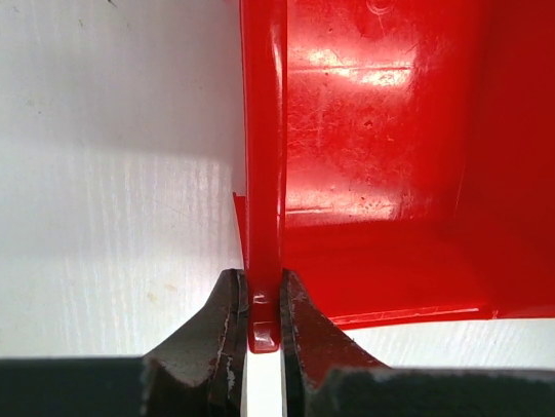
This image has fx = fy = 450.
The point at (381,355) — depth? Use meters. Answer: 0.261 meters, roughly.
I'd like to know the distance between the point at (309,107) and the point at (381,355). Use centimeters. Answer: 15.7 centimeters
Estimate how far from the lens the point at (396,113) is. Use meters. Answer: Looks like 0.190 meters.
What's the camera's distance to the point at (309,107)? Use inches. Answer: 7.2 inches, roughly.
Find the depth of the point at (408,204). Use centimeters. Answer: 20.9 centimeters from the camera.
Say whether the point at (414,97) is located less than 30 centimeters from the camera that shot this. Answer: Yes
